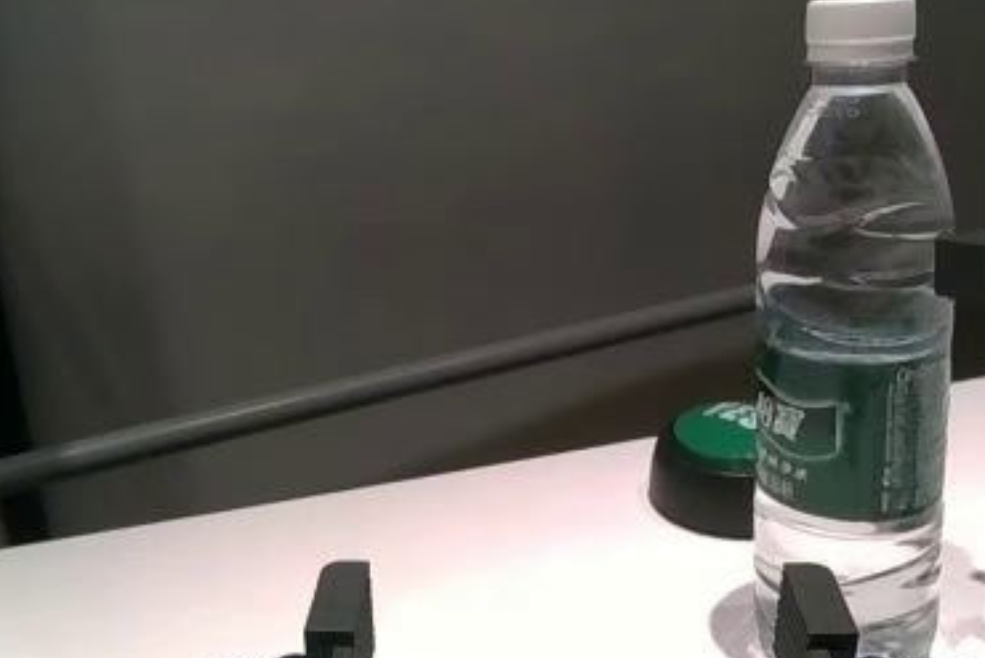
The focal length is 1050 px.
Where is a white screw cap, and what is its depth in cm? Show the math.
Position in the image: (853, 30)
Endpoints: (807, 29), (914, 29)
Apparent size = 914 - 807 = 107 px
True size ≈ 3.0 cm
Depth = focal length * true size / apparent size = 1050 * 3.0 / 107 = 29.4 cm
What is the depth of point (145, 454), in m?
0.712
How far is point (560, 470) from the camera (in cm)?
52.8
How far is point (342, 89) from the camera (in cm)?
90.6
